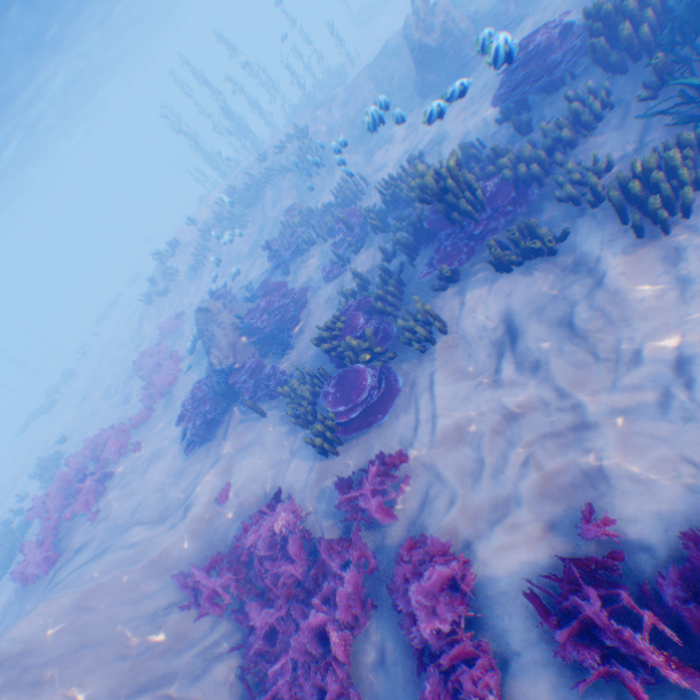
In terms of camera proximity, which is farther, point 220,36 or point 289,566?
point 220,36

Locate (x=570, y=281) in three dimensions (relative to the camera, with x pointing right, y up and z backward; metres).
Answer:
(3.51, 1.07, -7.24)

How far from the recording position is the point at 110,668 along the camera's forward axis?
5918mm

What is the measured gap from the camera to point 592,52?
804 centimetres

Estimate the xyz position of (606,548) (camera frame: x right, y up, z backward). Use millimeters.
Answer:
(2782, -2177, -4752)

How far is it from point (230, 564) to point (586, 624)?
230 inches

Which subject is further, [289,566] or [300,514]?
[300,514]

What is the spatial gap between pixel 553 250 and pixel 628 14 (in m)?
4.05

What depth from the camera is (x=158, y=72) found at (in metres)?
70.3

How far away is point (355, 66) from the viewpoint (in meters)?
31.4

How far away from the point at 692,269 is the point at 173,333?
19.3 metres

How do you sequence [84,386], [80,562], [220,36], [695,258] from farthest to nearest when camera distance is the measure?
1. [220,36]
2. [84,386]
3. [80,562]
4. [695,258]

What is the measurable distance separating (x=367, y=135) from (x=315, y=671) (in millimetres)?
18730

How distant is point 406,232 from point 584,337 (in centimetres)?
568

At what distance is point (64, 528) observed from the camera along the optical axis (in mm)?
11892

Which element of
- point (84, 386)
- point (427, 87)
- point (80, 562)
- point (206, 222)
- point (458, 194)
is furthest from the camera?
point (84, 386)

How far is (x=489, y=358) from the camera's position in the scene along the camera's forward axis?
747 centimetres

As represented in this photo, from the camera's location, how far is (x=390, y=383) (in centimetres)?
848

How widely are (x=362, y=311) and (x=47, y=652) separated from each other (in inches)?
326

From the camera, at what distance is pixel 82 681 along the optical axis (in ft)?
18.5

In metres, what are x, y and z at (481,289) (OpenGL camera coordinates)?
(2.45, 1.11, -8.42)

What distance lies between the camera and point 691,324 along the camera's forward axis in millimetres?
5787

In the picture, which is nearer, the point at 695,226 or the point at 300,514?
the point at 695,226
